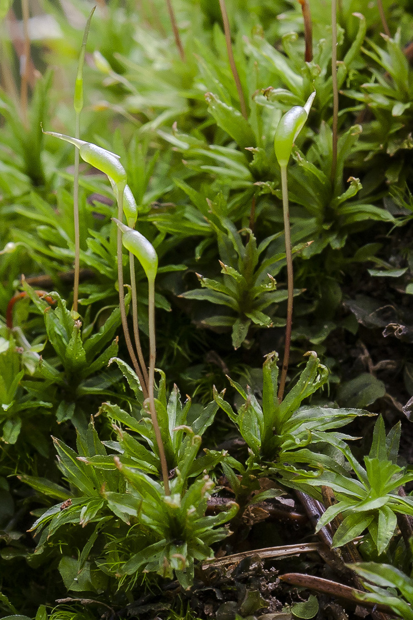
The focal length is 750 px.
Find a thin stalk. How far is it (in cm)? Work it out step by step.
Pixel: (75, 177)
Edges: (75, 311), (93, 9)
Size in the image = √((93 − 75)² + (311 − 9)²) = 303 px
Physical size ≈ 1.9 cm
Distance from the camera = focal length × physical size ÷ size in the image = 750 × 1.9 ÷ 303 = 4.7 cm
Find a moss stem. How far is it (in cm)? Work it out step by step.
Pixel: (289, 281)
Edges: (280, 402), (285, 166)
Size in the image = √((285 − 280)² + (402 − 166)²) = 236 px
Physical size ≈ 1.4 cm
Distance from the camera = focal length × physical size ÷ size in the image = 750 × 1.4 ÷ 236 = 4.4 cm
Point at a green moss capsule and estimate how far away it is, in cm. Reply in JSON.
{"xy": [97, 157], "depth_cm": 4.2}
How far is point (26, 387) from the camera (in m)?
0.050
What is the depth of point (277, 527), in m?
0.048
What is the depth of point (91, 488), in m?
0.046
